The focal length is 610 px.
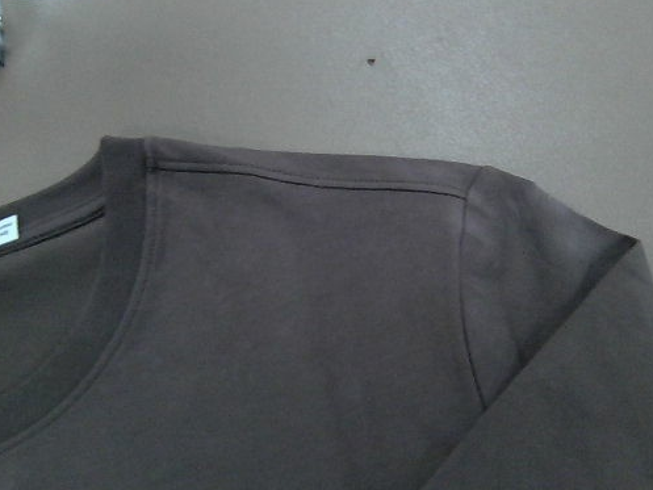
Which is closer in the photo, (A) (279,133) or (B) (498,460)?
(B) (498,460)

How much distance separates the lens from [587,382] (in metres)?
0.209

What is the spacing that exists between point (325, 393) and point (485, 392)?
0.056 metres

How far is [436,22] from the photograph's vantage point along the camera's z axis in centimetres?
26.3

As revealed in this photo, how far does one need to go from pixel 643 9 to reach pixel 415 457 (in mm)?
205

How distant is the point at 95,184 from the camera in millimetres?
254

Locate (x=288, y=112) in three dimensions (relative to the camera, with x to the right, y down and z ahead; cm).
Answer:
(-1.6, -5.7, 25.8)

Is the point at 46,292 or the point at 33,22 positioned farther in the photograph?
the point at 33,22

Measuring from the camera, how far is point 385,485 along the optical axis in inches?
8.15

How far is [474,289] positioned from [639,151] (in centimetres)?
8.6

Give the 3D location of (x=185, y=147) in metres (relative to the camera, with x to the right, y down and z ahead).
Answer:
(-0.059, -0.041, 0.255)

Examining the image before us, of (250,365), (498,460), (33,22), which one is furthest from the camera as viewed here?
(33,22)

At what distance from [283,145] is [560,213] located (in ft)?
0.370

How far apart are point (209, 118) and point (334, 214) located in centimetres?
7.2

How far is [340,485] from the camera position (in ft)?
0.686

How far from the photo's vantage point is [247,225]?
24.3 centimetres

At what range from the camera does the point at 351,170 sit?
0.804ft

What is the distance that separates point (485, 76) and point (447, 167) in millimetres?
46

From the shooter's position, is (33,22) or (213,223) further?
(33,22)

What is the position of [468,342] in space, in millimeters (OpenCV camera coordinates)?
(50, 35, 217)

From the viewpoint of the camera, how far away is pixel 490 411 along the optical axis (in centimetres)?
20.9

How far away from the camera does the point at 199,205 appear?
24.7cm

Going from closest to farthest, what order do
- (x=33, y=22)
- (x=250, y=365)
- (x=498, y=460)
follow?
(x=498, y=460)
(x=250, y=365)
(x=33, y=22)
